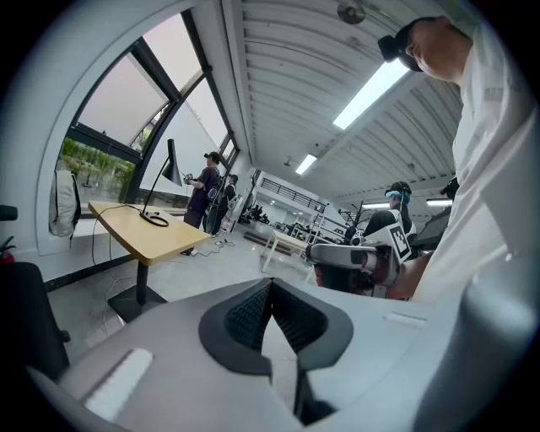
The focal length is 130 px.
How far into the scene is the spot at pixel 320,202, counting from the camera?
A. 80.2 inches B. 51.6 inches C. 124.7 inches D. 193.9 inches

D.

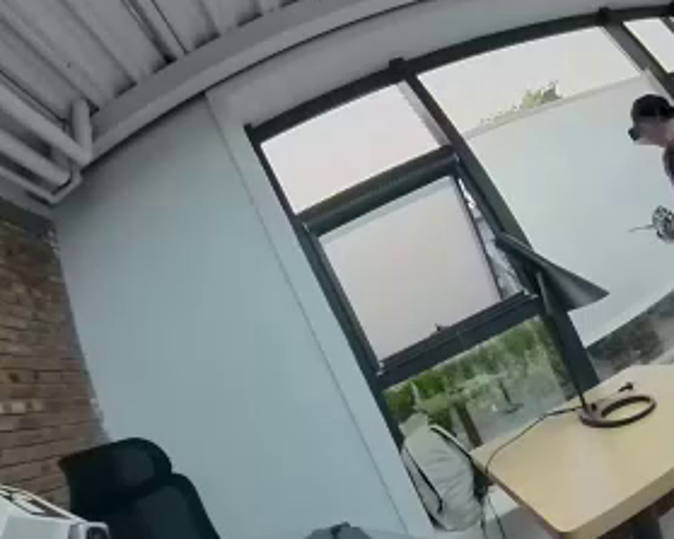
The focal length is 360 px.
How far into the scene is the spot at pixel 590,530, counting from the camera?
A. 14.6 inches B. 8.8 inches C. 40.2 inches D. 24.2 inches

A.

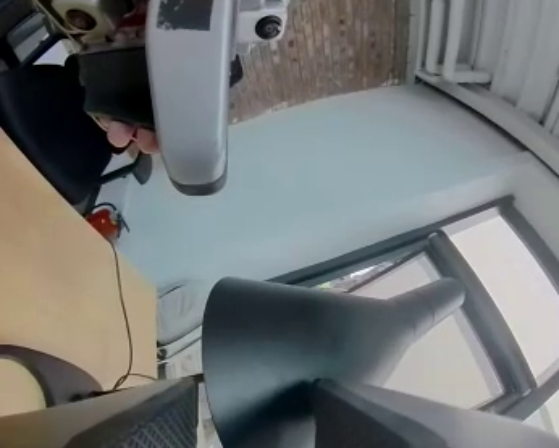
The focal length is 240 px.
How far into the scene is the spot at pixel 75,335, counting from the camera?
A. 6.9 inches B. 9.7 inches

B.

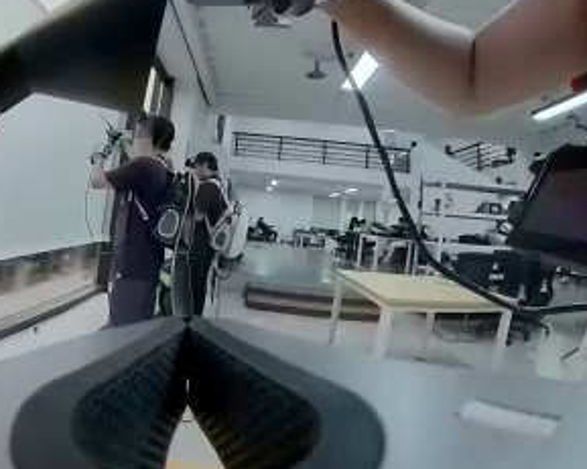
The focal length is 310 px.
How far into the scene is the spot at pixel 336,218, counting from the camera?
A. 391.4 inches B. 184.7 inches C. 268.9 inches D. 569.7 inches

B.

